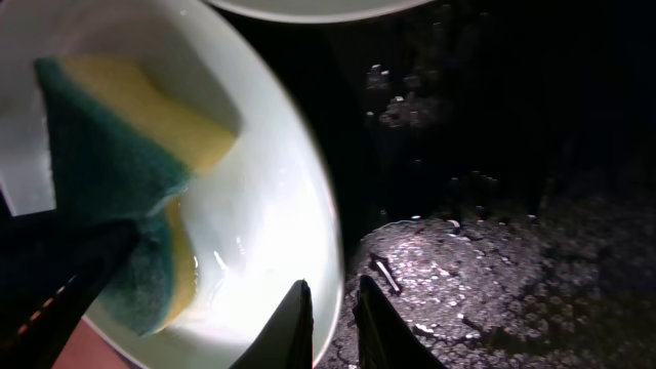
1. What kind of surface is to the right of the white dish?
A dark, wet, shiny surface
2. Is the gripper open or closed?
The gripper is open.
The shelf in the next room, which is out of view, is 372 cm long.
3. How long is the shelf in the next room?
372 cm
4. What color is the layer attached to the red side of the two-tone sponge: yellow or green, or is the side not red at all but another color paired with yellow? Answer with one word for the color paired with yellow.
Green
5. Would you say the spot seen at (492,205) is less than 10 cm from the gripper's fingertips?
yep
